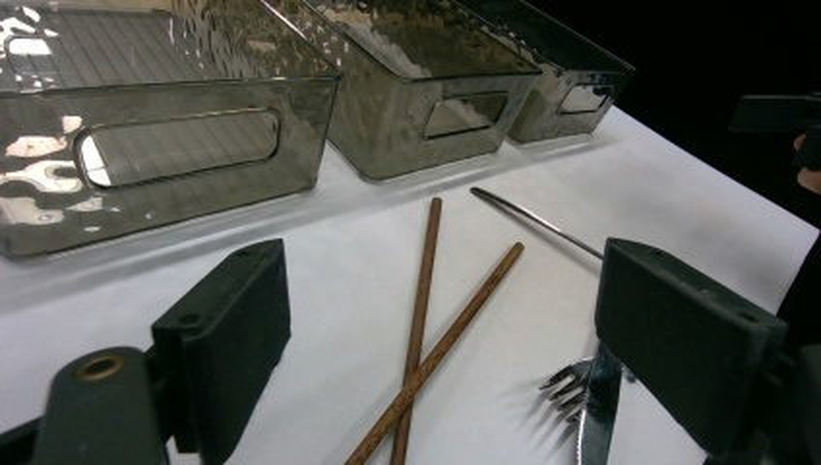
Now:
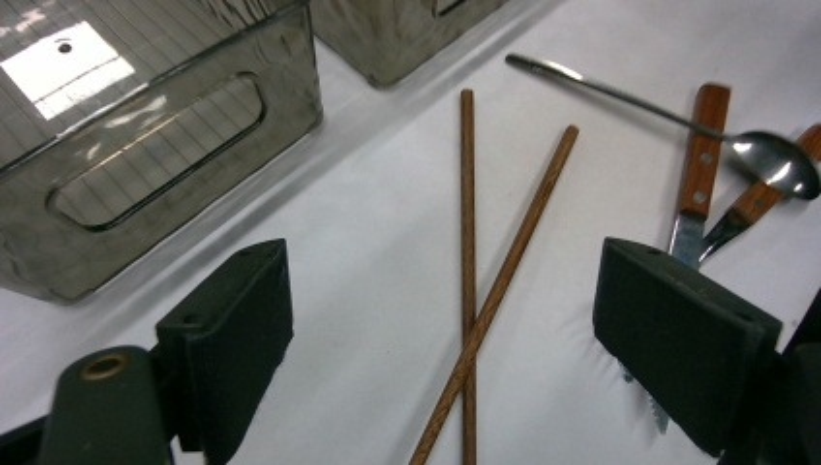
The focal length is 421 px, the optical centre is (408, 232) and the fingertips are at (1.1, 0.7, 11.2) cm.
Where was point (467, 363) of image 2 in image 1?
[406, 399]
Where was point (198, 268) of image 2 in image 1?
[162, 264]
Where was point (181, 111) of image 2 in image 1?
[218, 113]
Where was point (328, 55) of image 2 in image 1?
[331, 149]
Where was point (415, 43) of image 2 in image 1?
[402, 157]
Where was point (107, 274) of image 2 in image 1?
[68, 244]
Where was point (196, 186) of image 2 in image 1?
[187, 197]
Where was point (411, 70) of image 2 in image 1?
[395, 175]
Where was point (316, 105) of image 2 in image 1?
[312, 173]
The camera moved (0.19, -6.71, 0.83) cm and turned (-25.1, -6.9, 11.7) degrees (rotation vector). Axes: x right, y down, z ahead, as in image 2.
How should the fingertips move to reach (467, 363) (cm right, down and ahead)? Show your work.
In image 1: (406, 399)
Lens distortion: small
Corrected for the turn = (406, 399) rotated by (25.1, 6.9, -11.7) degrees = (469, 200)
Disparity in y = 200 - 363 = -163 px
Pixels from centre = 200 - 232 = -32 px
Depth = (focal length * move down - pixels from centre * move ahead) / disparity = (421 * (-6.71) - (-32) * 0.83) / (-163) = (-2824.91 - (-26.56)) / (-163) = -2798.35 / (-163) = 17.2 cm
Right of the camera = (x - centre x) * depth / focal length = (467 - 408) * 17.2 / 421 = 2.4 cm
Down from the camera = (y - centre y) * depth / focal length = (363 - 232) * 17.2 / 421 = 5.4 cm
From the fingertips = (right, down, depth) - fingertips = (2.4, 5.4, 17.2) - (1.1, 0.7, 11.2) = (1.3, 4.7, 6.0) cm
Between the fingers? no
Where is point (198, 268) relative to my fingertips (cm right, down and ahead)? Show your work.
In image 1: (162, 264)
Lens distortion: small
Corrected for the turn = (162, 264) rotated by (25.1, 6.9, -11.7) degrees = (211, 123)
Disparity in y = 123 - 268 = -145 px
Pixels from centre = 123 - 232 = -109 px
Depth = (focal length * move down - pixels from centre * move ahead) / disparity = (421 * (-6.71) - (-109) * 0.83) / (-145) = (-2824.91 - (-90.47)) / (-145) = -2734.44 / (-145) = 18.9 cm
Right of the camera = (x - centre x) * depth / focal length = (198 - 408) * 18.9 / 421 = -9.4 cm
Down from the camera = (y - centre y) * depth / focal length = (268 - 232) * 18.9 / 421 = 1.6 cm
From the fingertips = (right, down, depth) - fingertips = (-9.4, 1.6, 18.9) - (1.1, 0.7, 11.2) = (-10.5, 0.9, 7.7) cm
Between the fingers? no
